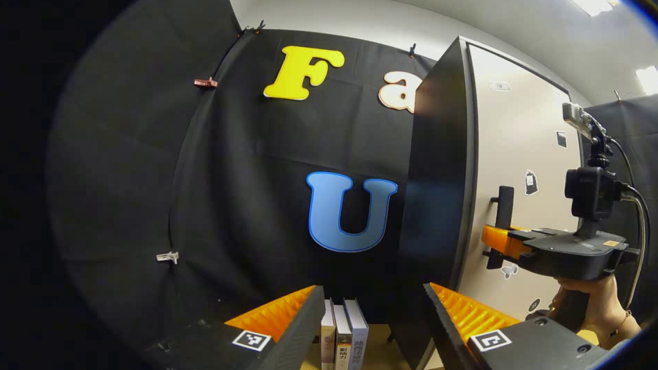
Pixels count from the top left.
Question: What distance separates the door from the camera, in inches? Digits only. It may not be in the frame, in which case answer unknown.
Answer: 11.5

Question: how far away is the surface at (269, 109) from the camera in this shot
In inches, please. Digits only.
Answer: 29.2

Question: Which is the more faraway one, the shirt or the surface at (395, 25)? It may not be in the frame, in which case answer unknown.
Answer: unknown

